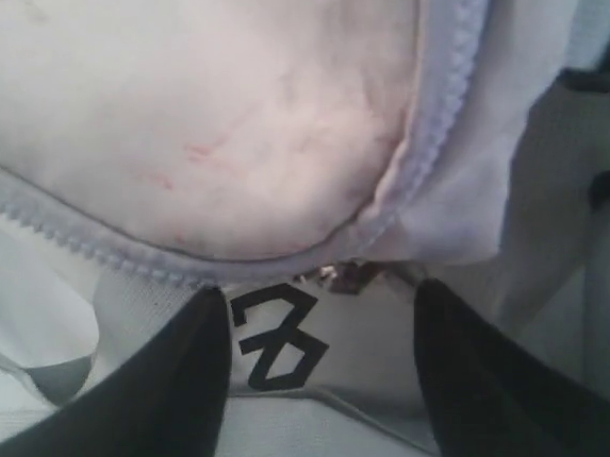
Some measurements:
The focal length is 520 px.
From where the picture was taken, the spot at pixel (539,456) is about 61 millimetres away.
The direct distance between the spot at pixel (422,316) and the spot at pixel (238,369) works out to 59 millimetres.
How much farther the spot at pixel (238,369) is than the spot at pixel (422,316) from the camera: 36 millimetres.
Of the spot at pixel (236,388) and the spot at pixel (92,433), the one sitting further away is the spot at pixel (236,388).
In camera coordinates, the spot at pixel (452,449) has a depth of 98 millimetres.
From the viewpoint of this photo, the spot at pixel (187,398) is 91 millimetres away.
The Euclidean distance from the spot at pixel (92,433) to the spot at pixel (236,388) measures 81 millimetres.
